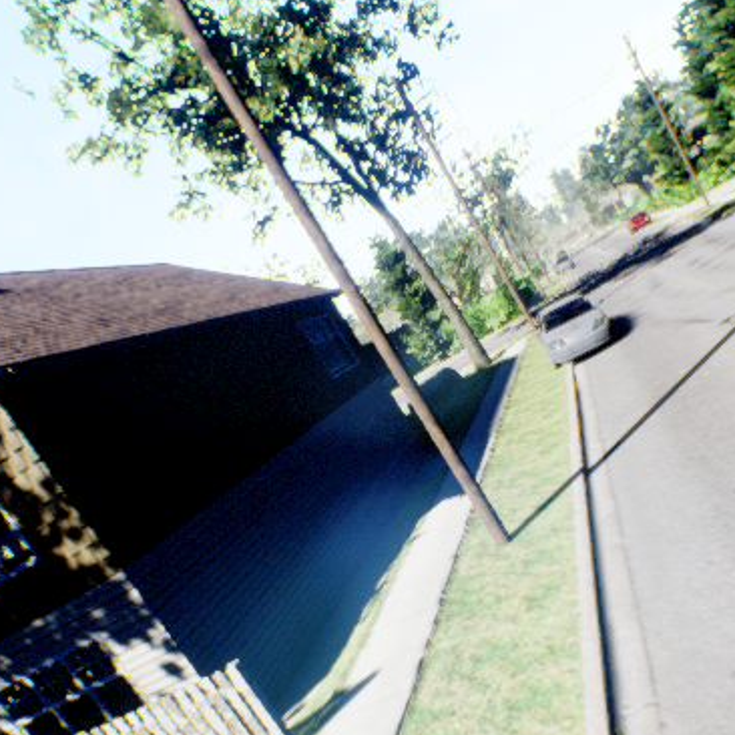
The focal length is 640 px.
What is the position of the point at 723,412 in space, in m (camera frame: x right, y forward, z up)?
(5.11, 8.76, -0.66)

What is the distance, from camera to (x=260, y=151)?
859 cm

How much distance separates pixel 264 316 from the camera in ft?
59.9

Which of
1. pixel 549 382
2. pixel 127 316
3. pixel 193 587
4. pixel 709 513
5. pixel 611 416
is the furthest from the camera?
pixel 549 382

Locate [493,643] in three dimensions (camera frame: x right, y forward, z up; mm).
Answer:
(1322, 6318, -2894)

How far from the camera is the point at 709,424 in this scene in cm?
865

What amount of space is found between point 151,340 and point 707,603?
1090 centimetres

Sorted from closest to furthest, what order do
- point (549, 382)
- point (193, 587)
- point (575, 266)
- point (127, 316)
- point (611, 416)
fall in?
point (193, 587) < point (611, 416) < point (127, 316) < point (549, 382) < point (575, 266)

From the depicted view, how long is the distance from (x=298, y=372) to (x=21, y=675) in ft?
32.8

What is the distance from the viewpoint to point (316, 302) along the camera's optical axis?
2176 cm

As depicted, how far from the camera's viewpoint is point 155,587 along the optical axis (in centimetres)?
1021

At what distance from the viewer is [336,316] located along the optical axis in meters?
23.5

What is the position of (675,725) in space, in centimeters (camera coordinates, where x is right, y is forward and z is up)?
(217, 407, -251)

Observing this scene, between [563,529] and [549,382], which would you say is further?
[549,382]

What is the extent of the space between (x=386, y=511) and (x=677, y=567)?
1314 cm

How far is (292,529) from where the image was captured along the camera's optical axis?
557 inches

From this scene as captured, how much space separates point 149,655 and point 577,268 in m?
63.6

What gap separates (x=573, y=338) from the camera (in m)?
17.9

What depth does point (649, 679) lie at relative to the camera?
465cm

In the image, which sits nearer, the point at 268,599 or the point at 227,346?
the point at 268,599

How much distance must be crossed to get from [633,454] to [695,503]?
2492mm

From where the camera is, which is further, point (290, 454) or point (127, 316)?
point (290, 454)

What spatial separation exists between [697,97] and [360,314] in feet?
198
